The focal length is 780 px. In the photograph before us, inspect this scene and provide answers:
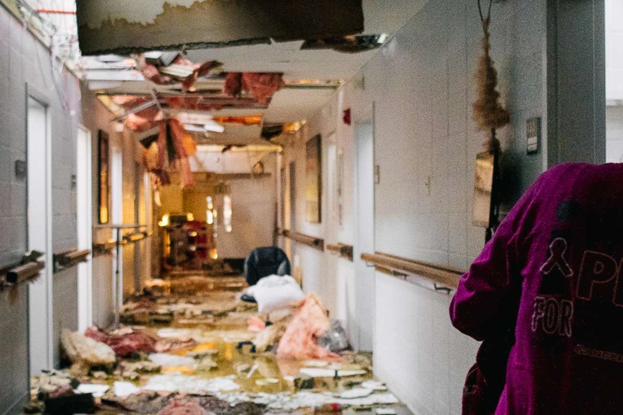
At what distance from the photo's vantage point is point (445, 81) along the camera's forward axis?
4843 millimetres

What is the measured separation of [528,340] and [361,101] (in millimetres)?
6345

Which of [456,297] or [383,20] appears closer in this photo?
[456,297]

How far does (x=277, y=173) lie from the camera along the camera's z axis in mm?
18094

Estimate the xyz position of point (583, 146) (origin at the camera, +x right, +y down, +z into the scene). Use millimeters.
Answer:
(1154, -257, 3366)

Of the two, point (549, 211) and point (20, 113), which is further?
point (20, 113)

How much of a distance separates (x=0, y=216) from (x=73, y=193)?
2.68 metres

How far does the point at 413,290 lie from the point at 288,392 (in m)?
1.42

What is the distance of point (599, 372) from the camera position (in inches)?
50.7

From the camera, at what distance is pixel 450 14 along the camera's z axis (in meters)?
4.72

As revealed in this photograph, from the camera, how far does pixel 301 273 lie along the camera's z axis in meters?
13.2

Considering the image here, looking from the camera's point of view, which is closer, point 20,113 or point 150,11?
point 150,11

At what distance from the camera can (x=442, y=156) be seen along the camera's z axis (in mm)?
4849

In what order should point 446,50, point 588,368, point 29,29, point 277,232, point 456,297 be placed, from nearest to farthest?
point 588,368
point 456,297
point 446,50
point 29,29
point 277,232

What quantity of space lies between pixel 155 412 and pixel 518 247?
14.9ft

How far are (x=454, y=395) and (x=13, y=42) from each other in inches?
149

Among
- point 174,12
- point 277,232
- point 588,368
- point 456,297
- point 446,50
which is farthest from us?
point 277,232

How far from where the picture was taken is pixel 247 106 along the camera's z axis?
10.1m

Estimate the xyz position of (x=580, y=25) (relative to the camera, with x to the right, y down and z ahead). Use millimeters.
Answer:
(1138, -772, 3363)

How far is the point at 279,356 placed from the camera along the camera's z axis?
25.3 ft

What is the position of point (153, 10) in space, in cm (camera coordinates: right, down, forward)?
(-73, -91, 356)

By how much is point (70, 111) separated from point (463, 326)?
6.58 metres

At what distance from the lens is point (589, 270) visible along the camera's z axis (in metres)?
1.32
